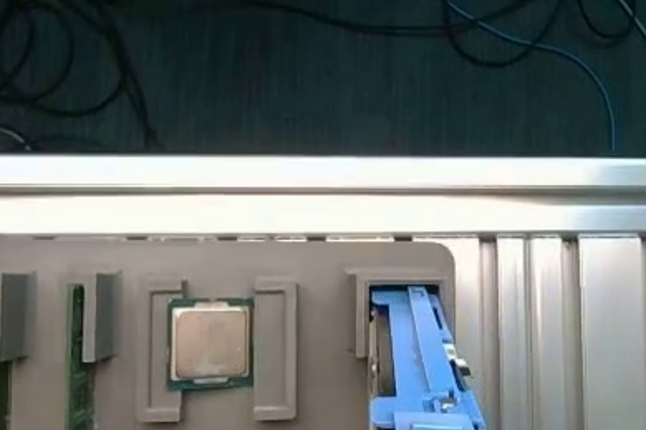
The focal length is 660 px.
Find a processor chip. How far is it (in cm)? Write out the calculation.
Location: (207, 329)
Opposite edges: (210, 301), (210, 386)
Size in pixels = 386 − 301 = 85 px
Actual size ≈ 3.5 cm
Distance = focal length × actual size / size in pixels = 660 × 3.5 / 85 = 27.2 cm
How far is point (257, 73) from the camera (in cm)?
113.8
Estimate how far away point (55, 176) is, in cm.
29.0
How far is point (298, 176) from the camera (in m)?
0.30
